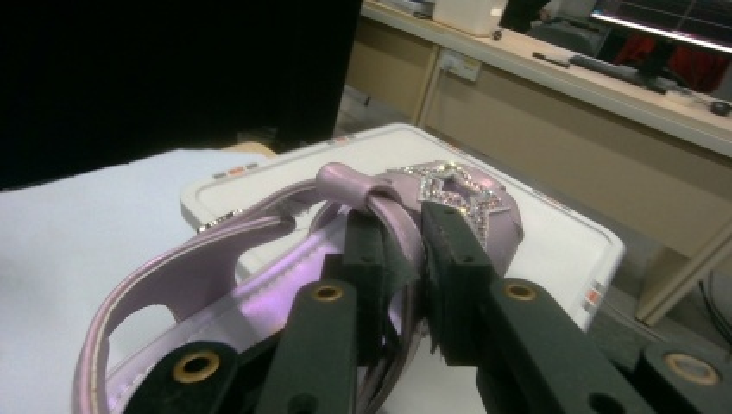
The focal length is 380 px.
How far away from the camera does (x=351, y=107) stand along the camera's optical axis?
2.568m

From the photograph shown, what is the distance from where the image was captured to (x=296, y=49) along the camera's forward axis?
4.356 ft

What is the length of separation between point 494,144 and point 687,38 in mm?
742

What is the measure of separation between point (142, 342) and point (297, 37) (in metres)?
1.206

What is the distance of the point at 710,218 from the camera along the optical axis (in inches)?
46.81

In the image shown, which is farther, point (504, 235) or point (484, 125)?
point (484, 125)

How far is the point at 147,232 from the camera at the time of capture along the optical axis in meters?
0.438

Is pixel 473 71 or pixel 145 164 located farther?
pixel 473 71

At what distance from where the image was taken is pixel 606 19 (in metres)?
1.447

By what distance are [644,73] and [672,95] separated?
0.214 metres

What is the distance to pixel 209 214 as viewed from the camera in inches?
9.07

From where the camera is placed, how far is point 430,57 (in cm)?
154.2

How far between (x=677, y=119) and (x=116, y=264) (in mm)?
1452

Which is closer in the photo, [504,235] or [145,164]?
[504,235]

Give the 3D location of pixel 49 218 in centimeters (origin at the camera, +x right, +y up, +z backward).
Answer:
(-36.2, -1.3, -42.6)

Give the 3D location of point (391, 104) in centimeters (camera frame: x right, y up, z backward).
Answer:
(12.2, 49.0, -179.2)

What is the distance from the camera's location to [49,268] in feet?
1.230
